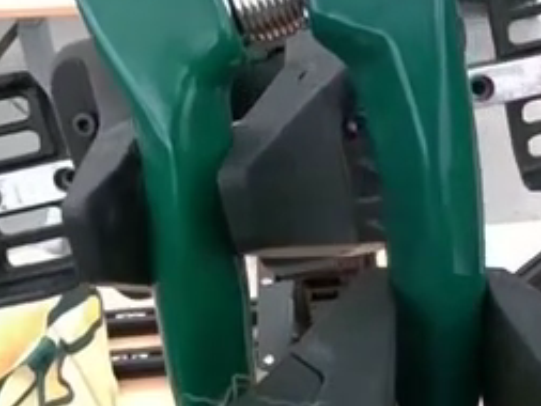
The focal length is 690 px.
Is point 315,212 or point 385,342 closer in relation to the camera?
point 385,342

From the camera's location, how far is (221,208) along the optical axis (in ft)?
0.320

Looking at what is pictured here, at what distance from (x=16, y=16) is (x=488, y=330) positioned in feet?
6.159

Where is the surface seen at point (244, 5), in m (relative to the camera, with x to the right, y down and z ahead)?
(-0.003, -0.026, 0.090)

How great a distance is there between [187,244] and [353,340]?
0.030 meters

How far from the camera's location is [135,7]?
0.302 feet

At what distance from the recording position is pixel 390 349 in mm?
78

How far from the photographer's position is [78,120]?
0.513 feet

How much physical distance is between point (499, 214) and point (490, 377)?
2.329 metres

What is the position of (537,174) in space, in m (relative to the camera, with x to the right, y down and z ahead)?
(0.064, -0.007, 0.158)

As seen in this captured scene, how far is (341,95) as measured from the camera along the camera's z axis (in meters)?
0.116

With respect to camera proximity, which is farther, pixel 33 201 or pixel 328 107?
pixel 33 201

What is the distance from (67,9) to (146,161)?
1808 millimetres

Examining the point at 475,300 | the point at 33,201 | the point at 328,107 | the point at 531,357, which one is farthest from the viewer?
the point at 33,201

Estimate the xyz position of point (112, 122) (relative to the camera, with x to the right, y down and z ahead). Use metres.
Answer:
(-0.028, -0.015, 0.132)

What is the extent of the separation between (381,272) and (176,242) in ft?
0.096

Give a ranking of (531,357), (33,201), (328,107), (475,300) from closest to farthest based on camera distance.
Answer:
(531,357) < (475,300) < (328,107) < (33,201)

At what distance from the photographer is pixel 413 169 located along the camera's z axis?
8.8 centimetres

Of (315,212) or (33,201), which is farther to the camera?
(33,201)

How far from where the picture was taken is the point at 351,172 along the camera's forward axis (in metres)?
0.120

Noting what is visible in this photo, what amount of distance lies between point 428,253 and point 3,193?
0.129 m

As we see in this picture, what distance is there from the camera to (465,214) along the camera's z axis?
3.51 inches

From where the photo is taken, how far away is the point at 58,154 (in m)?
0.184
